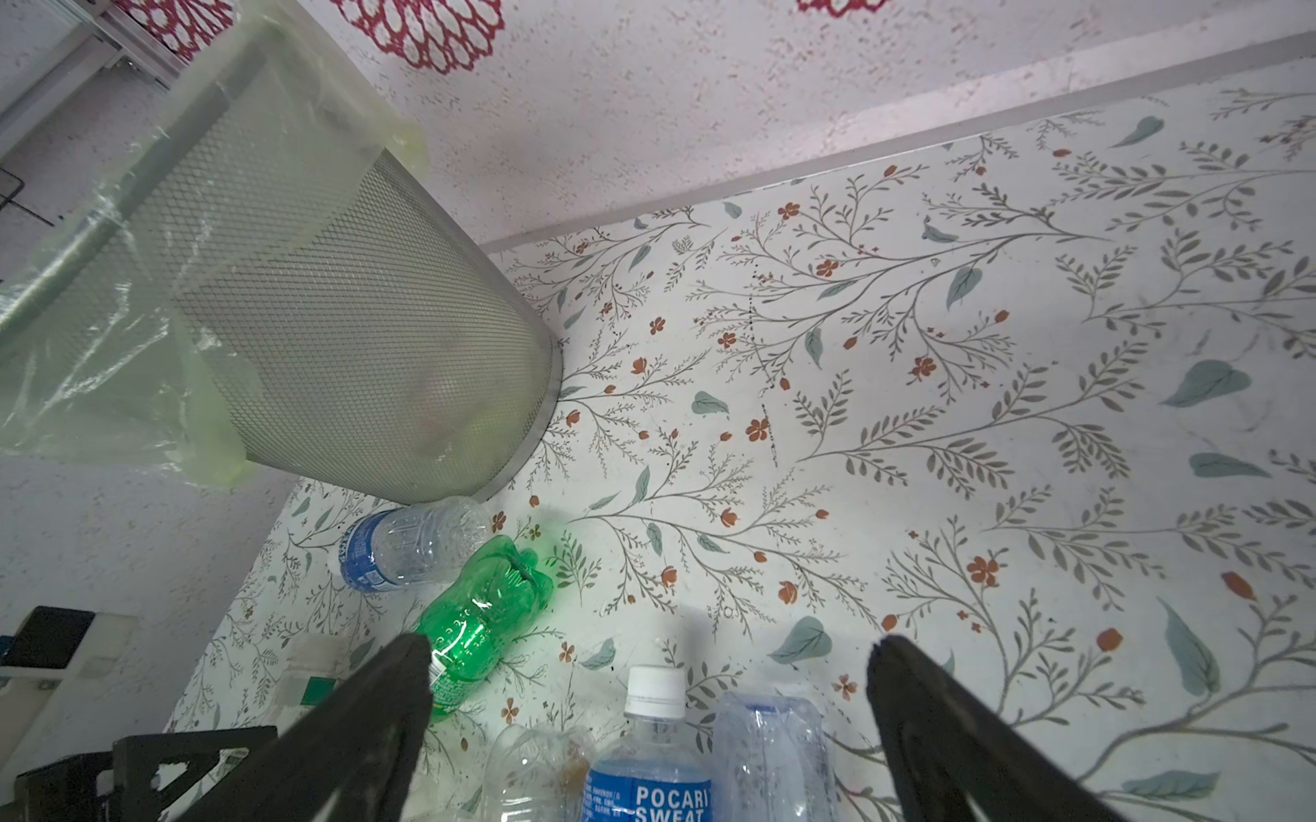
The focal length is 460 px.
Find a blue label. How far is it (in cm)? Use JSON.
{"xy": [619, 797], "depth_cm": 20.5}
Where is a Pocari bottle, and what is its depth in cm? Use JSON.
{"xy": [404, 546], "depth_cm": 35.9}
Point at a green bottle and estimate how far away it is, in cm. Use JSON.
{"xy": [495, 601], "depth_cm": 31.0}
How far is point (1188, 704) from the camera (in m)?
0.182
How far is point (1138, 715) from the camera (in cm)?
18.6
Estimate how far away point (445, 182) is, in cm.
61.0
